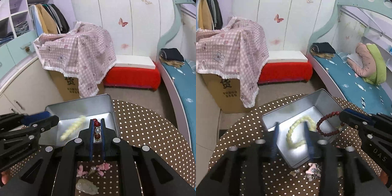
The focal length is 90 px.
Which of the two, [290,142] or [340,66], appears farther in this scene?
[340,66]

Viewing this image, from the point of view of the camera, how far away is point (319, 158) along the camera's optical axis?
2.49 inches

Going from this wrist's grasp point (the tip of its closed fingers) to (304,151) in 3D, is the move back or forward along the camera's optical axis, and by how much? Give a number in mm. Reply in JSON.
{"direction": "forward", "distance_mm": 41}

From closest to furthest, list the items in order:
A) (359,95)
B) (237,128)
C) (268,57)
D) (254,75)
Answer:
(237,128), (254,75), (359,95), (268,57)

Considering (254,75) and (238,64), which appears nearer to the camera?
(238,64)

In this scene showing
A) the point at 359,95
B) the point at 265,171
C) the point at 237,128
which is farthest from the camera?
the point at 359,95

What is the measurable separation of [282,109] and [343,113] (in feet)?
0.34

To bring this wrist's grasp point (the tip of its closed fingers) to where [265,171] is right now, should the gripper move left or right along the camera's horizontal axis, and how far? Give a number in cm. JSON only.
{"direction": "left", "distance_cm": 5.2}

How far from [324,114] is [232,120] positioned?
3.357 feet

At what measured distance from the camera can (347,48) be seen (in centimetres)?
142.3

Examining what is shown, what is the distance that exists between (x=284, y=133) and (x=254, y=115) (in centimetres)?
8.4

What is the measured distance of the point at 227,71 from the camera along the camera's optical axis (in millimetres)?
465

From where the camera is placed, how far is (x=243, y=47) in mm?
438

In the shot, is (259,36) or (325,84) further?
(325,84)

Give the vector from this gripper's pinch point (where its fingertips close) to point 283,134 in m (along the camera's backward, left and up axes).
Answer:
(-0.055, 0.020, -0.038)

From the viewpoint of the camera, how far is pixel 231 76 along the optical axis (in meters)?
0.50

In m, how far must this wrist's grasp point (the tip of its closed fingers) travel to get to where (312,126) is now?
0.09

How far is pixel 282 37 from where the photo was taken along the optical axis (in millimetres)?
1120

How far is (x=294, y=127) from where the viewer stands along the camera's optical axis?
0.649 feet

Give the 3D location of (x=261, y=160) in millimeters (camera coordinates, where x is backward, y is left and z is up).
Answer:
(-62, 27, -52)

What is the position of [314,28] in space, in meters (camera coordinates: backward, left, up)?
(-1.094, -0.303, 1.036)

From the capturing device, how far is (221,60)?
1.418 ft

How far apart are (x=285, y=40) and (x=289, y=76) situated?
1.805 feet

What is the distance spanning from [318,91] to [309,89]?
1198 millimetres

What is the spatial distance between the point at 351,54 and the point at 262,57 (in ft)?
4.35

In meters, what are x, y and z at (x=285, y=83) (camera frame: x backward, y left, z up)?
(-1.362, 0.123, 0.212)

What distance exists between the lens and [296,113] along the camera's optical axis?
0.690ft
